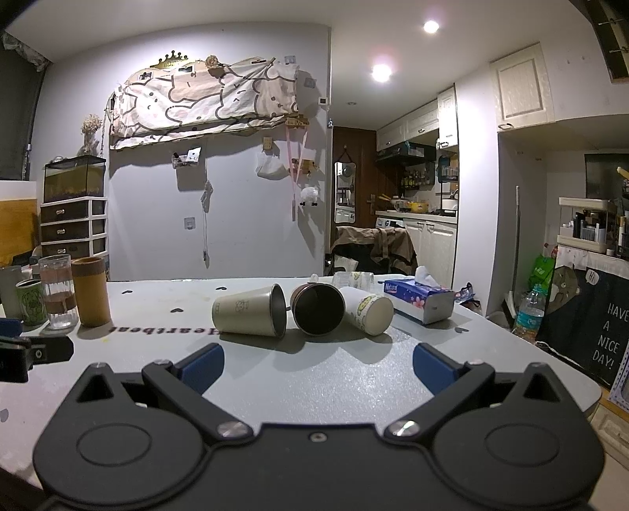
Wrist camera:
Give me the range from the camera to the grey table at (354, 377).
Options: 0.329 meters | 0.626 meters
0.329 meters

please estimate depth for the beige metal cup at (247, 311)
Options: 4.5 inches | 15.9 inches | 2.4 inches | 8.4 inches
15.9 inches

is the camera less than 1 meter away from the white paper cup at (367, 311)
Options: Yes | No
Yes

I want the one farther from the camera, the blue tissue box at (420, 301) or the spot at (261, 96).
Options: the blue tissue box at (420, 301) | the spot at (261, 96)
the spot at (261, 96)

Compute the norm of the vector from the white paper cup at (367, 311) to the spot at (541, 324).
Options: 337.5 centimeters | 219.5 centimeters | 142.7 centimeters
142.7 centimeters

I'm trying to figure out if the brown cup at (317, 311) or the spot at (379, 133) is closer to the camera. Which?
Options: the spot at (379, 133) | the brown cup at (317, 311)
the brown cup at (317, 311)

